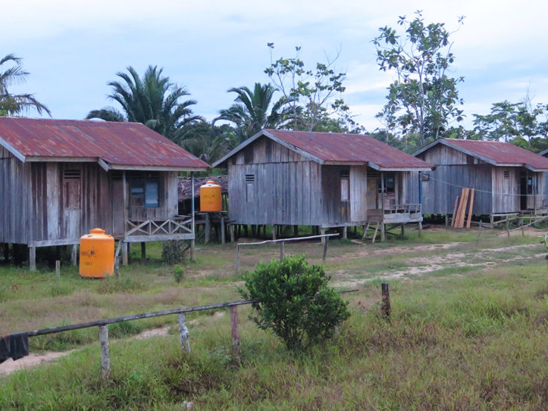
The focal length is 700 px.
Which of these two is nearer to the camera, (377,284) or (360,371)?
(360,371)

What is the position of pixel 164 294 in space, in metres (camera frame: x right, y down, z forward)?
(-2.18, 1.77, 13.96)

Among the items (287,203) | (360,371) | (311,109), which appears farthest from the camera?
(311,109)

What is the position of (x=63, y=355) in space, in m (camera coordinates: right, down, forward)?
(-2.82, 2.01, 9.35)

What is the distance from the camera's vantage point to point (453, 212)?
3547 cm

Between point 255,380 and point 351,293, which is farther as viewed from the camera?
point 351,293

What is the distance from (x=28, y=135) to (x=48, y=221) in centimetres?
259

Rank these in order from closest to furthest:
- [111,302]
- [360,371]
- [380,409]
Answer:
1. [380,409]
2. [360,371]
3. [111,302]

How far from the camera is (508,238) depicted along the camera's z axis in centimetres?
2635

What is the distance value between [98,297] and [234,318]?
6055mm

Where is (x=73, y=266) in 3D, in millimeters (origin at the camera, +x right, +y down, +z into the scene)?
(-5744, 1763, 20066)

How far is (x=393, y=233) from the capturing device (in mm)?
30993

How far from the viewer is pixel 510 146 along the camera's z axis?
3972 centimetres

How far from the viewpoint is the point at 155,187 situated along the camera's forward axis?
2262 cm

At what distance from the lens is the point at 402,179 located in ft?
102

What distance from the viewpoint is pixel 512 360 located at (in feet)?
26.3

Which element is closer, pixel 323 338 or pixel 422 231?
pixel 323 338

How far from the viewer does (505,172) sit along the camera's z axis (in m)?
35.6

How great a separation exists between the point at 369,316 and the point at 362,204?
1914 cm

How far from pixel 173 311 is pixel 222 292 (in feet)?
20.9

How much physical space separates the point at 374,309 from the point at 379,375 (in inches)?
103

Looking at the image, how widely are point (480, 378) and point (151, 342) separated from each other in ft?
14.5

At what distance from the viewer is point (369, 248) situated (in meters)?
25.5
